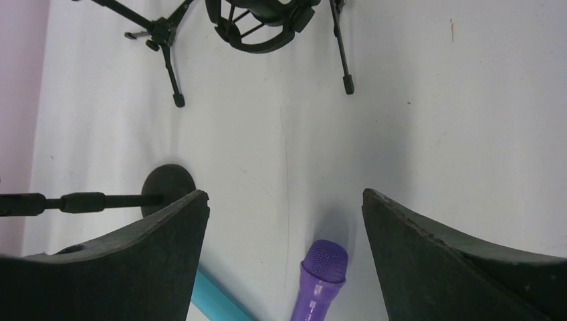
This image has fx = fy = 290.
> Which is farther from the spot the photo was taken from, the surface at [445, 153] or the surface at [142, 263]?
surface at [445, 153]
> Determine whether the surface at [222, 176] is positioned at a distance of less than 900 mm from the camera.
yes
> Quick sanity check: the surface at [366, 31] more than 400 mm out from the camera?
no
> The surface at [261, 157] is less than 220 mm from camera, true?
no
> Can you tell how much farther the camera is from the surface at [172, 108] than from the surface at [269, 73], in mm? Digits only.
79
